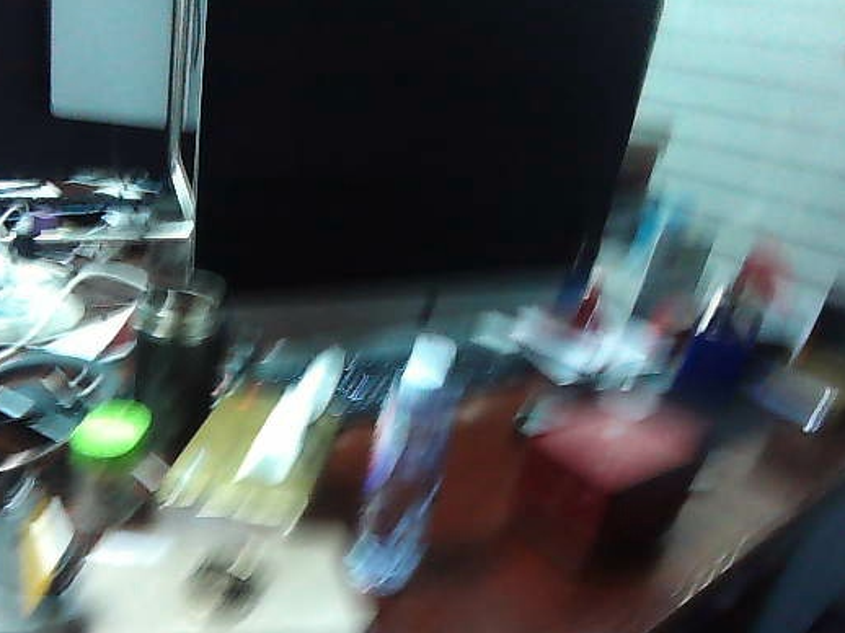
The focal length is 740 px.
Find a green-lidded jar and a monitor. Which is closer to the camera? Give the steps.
Green-lidded jar: pixel (108, 431), depth ~ 59.1 cm
Monitor: pixel (407, 129), depth ~ 79.7 cm
Compare the depths: 59.1 < 79.7
Answer: green-lidded jar
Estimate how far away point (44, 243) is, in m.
1.151
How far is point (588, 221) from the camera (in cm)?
105.3
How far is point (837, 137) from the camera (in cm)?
127.7
